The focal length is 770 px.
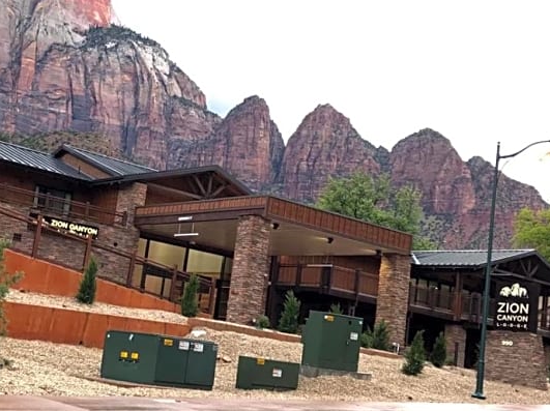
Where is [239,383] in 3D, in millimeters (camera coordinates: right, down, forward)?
(-880, 4427, 19154)

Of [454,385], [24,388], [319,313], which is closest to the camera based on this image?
[24,388]

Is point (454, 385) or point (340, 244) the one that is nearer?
point (454, 385)

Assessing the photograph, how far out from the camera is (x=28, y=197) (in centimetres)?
3522

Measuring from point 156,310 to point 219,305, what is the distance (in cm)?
901

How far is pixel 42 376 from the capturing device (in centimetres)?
1619

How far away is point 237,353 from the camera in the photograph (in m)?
22.7

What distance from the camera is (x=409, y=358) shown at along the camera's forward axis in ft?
83.6

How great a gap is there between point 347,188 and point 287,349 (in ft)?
158

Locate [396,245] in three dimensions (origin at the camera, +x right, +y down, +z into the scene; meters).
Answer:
(5.03, 1.70, 32.93)

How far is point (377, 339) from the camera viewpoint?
29.5 meters

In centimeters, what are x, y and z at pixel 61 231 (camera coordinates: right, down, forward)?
(-804, 98, 2856)

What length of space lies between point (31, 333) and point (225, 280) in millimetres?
20401

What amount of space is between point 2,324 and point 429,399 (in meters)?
12.3

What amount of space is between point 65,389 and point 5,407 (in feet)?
9.86

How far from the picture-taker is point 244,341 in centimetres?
2408

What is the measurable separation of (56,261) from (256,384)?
32.5ft

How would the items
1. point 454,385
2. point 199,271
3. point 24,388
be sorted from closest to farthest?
point 24,388 < point 454,385 < point 199,271

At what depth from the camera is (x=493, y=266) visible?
39565mm

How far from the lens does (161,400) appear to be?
15.5 m

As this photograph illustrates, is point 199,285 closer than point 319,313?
No

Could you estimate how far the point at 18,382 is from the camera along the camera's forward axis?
49.2 feet

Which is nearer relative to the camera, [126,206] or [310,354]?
[310,354]
